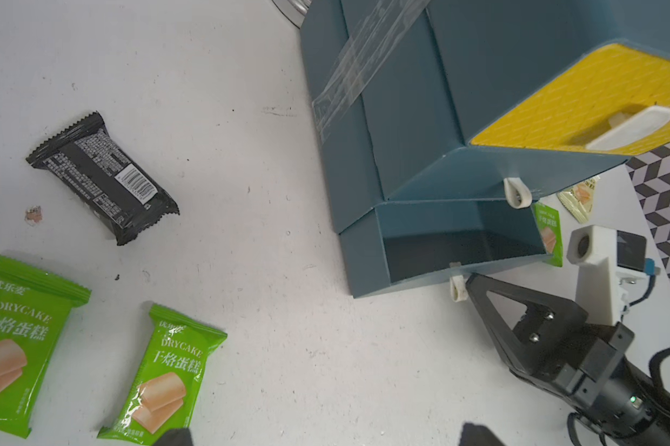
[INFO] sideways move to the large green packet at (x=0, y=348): 0.164 m left
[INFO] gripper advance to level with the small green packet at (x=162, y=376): 0.101 m
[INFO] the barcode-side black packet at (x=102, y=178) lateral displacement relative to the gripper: 0.131 m left
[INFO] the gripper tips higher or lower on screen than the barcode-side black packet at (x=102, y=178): lower
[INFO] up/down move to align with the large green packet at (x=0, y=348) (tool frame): 0.066 m down
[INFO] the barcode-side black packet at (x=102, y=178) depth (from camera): 0.251 m
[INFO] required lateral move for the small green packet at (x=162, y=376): left
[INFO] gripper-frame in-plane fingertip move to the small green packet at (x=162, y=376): 0.082 m left, 0.103 m down
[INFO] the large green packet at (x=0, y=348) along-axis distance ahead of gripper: 0.088 m
